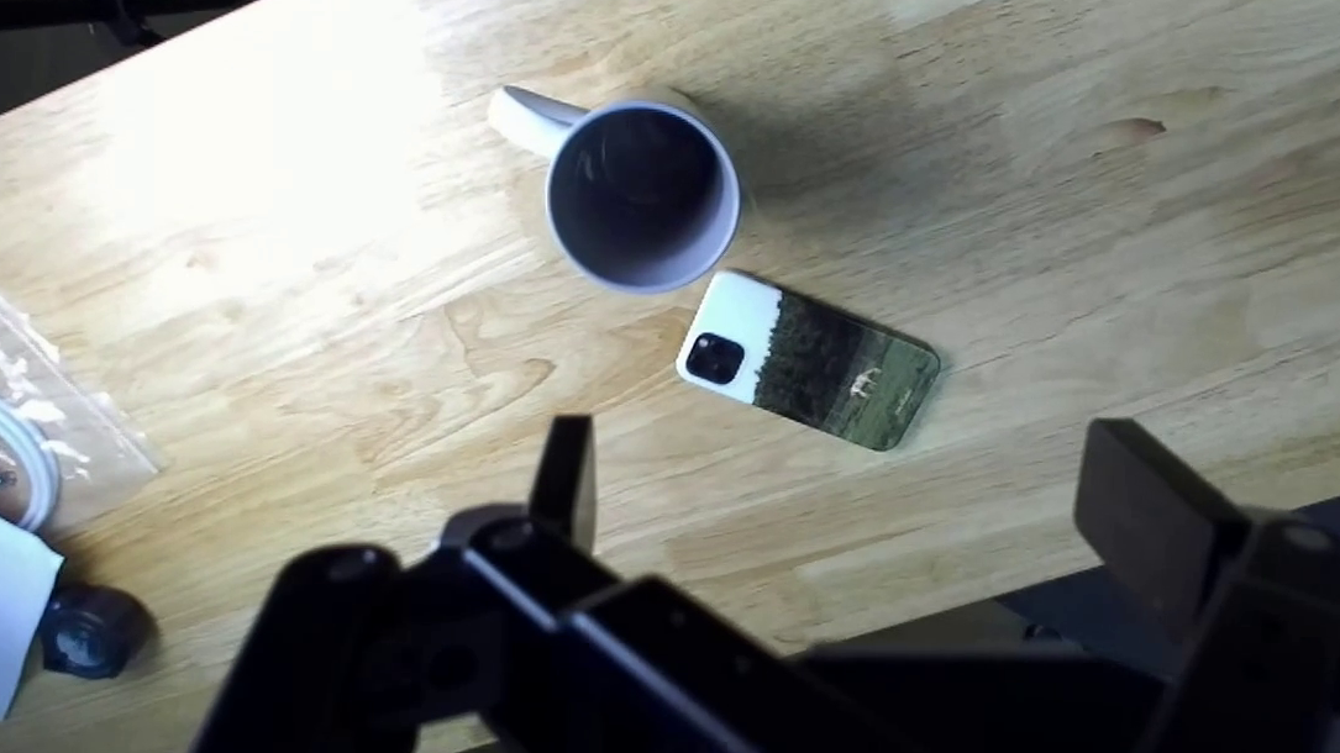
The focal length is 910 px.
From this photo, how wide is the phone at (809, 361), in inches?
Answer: approximately 3.0 inches
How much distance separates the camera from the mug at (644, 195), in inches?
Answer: approximately 20.2 inches
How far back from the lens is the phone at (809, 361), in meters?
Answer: approximately 0.546 meters
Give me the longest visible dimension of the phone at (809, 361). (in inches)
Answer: approximately 5.9 inches
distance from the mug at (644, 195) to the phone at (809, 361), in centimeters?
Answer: approximately 14.0 centimeters
